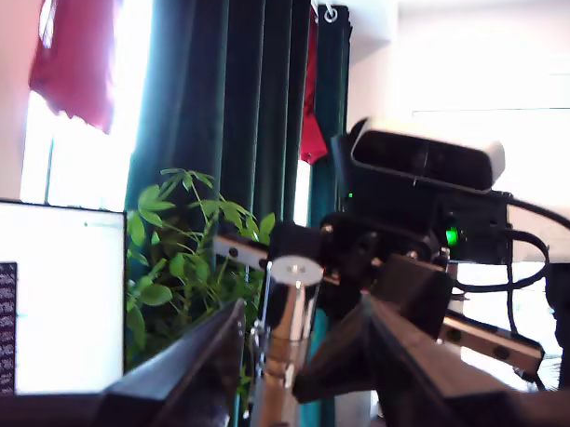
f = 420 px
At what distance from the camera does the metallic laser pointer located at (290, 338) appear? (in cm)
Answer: 13.1 centimeters.
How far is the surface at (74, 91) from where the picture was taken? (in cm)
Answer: 68.9 centimeters.
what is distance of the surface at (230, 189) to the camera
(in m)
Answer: 1.134 meters.
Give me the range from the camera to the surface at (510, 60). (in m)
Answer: 2.332 meters.
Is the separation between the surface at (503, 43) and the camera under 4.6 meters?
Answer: Yes.
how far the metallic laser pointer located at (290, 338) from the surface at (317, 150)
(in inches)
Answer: 78.1 inches.
